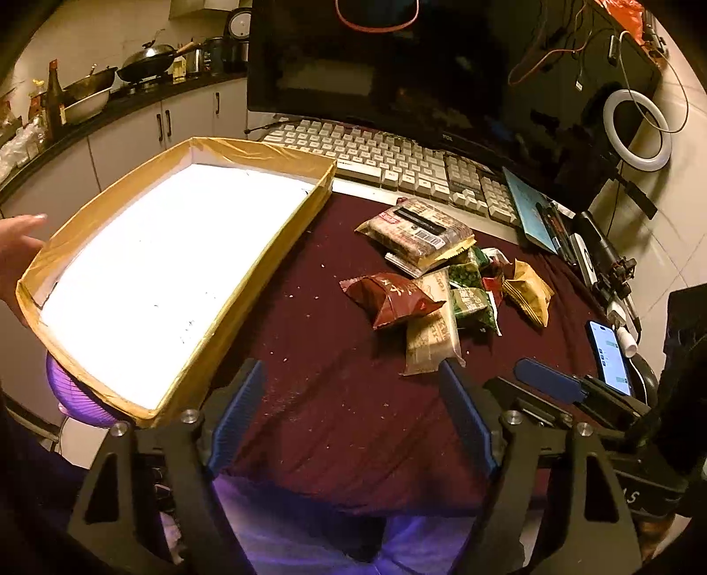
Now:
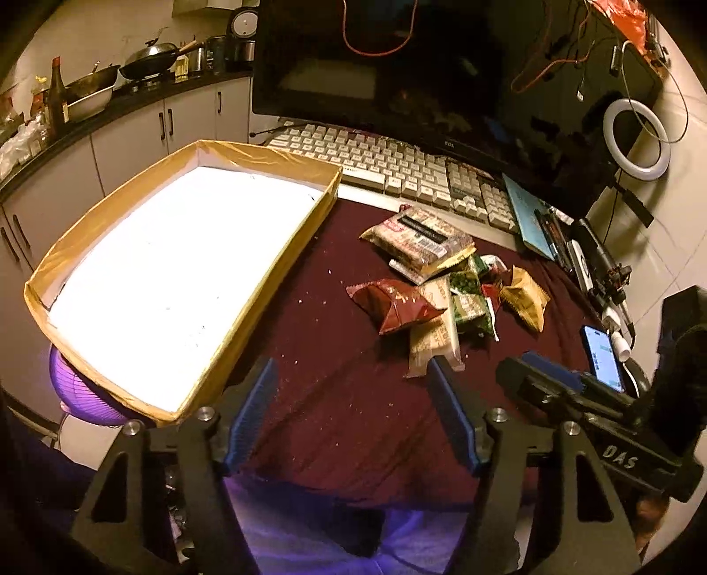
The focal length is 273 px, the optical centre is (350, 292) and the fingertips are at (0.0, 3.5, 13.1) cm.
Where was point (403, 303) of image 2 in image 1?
[398, 296]
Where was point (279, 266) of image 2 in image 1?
[266, 259]
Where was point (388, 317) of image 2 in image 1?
[383, 311]
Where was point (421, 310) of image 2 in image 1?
[418, 303]
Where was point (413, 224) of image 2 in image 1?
[410, 215]
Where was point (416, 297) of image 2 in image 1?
[413, 289]
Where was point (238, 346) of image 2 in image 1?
[222, 341]
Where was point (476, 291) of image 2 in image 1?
[476, 284]
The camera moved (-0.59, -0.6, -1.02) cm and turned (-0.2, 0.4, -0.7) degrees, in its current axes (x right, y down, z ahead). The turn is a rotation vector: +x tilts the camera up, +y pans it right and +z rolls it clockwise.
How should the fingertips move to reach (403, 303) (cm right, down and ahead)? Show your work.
In image 1: (398, 296)
Lens distortion: small
With the camera's turn undone = (398, 296) rotated by (0.2, -0.4, 0.7) degrees = (396, 296)
Disparity in x = 396 - 403 = -7 px, too small to triangulate
Depth: about 19.0 cm
Right of the camera = (x - centre x) * depth / focal length = (403 - 350) * 19.0 / 273 = 3.7 cm
Down from the camera = (y - centre y) * depth / focal length = (303 - 292) * 19.0 / 273 = 0.8 cm
Offset = (right, down, depth) - fingertips = (3.7, 0.8, 19.0) - (0.0, 3.5, 13.1) = (3.7, -2.7, 5.9) cm
Is that point where the fingertips would close? no
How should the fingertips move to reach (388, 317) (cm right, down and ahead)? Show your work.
In image 1: (383, 311)
Lens distortion: small
With the camera's turn undone = (383, 311) rotated by (0.2, -0.4, 0.7) degrees = (381, 310)
Disparity in x = 381 - 388 = -7 px, too small to triangulate
Depth: about 18.6 cm
Right of the camera = (x - centre x) * depth / focal length = (388 - 350) * 18.6 / 273 = 2.6 cm
Down from the camera = (y - centre y) * depth / focal length = (317 - 292) * 18.6 / 273 = 1.7 cm
Offset = (right, down, depth) - fingertips = (2.6, 1.7, 18.6) - (0.0, 3.5, 13.1) = (2.6, -1.8, 5.5) cm
Is that point where the fingertips would close? no
